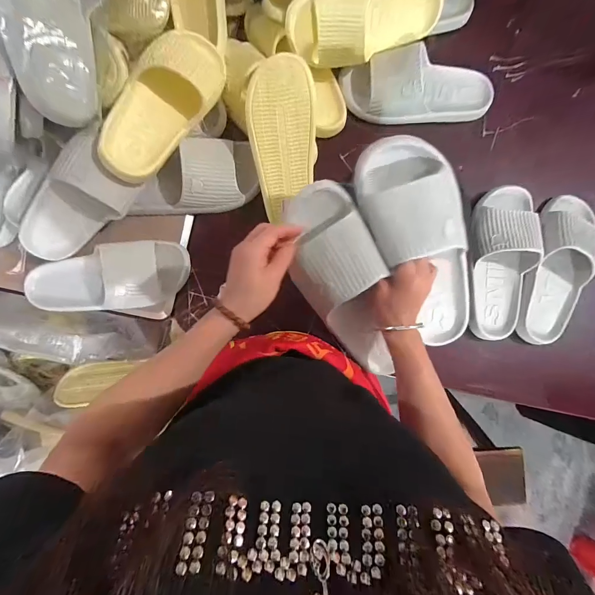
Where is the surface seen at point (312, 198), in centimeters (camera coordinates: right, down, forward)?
(1.9, -12.2, 38.3)

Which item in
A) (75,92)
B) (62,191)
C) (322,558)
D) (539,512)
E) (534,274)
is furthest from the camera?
(539,512)

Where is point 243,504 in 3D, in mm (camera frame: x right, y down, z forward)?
(-28, 108, 162)

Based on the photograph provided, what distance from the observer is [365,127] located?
22.88 inches

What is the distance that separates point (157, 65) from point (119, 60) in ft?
0.228

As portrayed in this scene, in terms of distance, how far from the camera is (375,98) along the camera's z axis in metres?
0.534

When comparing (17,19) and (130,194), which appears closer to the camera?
(17,19)

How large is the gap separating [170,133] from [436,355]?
2.762 ft

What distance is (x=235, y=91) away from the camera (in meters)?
0.511

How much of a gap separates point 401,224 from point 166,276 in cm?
37.1

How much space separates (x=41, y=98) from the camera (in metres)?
0.361

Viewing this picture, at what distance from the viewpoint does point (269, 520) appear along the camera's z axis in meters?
0.161

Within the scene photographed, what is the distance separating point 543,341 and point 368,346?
33.5 centimetres

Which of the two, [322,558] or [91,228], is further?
[91,228]

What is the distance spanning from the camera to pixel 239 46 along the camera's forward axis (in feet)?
1.736

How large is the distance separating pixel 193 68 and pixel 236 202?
0.616 ft

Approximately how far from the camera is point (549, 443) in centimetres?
127.8

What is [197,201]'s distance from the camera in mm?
514

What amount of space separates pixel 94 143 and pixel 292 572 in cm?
50.6

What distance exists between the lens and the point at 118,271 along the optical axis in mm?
472

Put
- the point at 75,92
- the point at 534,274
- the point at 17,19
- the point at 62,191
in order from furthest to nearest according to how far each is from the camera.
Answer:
the point at 534,274 > the point at 62,191 > the point at 75,92 > the point at 17,19

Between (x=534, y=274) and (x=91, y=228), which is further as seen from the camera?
(x=534, y=274)

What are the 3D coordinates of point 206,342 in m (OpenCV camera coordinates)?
(-0.094, 0.046, 0.321)
